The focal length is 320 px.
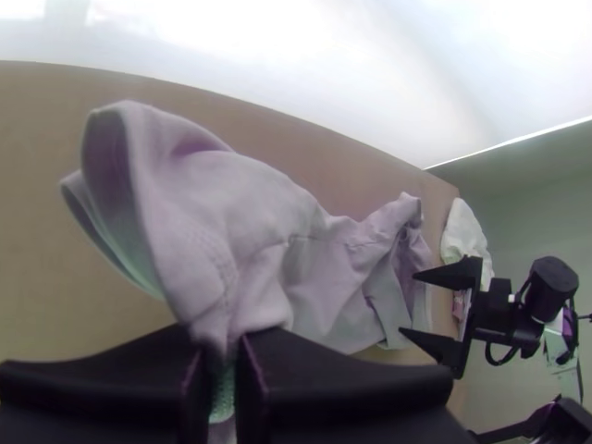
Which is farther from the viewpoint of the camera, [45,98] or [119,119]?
[45,98]

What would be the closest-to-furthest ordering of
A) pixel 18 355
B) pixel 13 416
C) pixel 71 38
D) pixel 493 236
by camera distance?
pixel 13 416 → pixel 18 355 → pixel 71 38 → pixel 493 236

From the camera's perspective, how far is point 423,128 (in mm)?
964

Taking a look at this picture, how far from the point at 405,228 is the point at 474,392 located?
0.856 m

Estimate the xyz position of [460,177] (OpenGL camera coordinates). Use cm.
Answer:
(71.6, 19.3, -123.6)

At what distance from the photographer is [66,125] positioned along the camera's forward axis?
0.228m

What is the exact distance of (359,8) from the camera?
0.492m

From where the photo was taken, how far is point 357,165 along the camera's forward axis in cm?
52.1

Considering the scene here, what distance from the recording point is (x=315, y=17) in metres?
0.511

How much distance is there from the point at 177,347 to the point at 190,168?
0.212ft

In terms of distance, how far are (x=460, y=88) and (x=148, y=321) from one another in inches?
34.92

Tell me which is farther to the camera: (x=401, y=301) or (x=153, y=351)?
(x=401, y=301)

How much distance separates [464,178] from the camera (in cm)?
122.2

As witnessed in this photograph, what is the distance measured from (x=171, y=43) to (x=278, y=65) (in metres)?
0.236

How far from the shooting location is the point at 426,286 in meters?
0.447

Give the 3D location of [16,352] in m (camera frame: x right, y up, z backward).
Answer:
(-0.217, -0.107, -0.165)

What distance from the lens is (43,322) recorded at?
18.8 centimetres

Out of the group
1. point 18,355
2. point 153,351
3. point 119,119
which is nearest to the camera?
point 153,351

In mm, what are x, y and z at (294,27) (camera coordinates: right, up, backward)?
(18, 371, -534)

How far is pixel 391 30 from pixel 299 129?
1.139 ft

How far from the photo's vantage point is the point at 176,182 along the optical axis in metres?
0.102

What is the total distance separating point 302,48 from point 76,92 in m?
0.485

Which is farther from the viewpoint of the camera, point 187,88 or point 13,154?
point 187,88
